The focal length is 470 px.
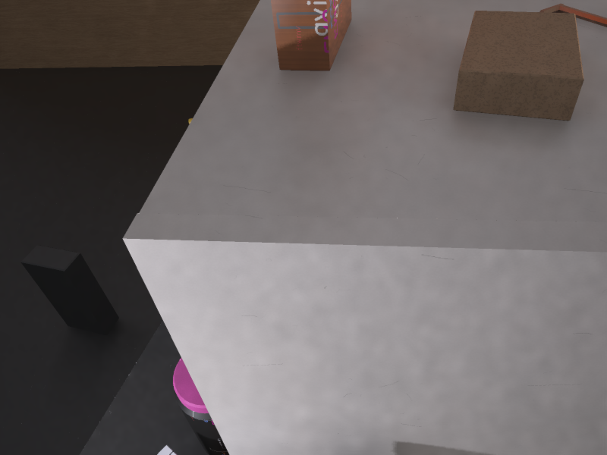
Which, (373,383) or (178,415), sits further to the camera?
(178,415)

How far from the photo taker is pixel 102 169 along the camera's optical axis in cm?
270.7

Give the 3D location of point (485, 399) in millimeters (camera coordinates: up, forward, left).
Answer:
(-100, 273, -107)

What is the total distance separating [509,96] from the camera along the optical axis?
0.26 m

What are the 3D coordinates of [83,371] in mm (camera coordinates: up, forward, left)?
(-536, 1731, 817)

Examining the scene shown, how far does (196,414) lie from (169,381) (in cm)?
17.9

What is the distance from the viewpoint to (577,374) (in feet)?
0.80

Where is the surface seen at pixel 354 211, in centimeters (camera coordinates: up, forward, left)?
(0.7, 21.5, -2.4)

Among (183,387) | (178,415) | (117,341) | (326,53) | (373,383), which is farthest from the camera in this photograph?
(117,341)

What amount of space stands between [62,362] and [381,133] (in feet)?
6.15

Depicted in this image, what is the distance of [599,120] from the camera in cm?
25.1

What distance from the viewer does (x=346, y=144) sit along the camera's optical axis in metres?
0.26

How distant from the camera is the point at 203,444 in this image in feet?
1.71

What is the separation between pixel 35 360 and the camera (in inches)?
70.33

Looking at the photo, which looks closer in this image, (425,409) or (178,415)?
(425,409)

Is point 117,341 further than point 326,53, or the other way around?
point 117,341

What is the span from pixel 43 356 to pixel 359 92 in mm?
1914

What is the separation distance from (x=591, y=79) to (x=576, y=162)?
9.2 cm

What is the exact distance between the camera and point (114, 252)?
218.5cm

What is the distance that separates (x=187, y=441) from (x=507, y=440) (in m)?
0.40

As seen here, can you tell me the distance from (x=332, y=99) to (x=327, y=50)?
0.04m

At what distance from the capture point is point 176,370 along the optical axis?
1.590ft

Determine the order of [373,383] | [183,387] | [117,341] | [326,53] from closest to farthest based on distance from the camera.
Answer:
[373,383] → [326,53] → [183,387] → [117,341]
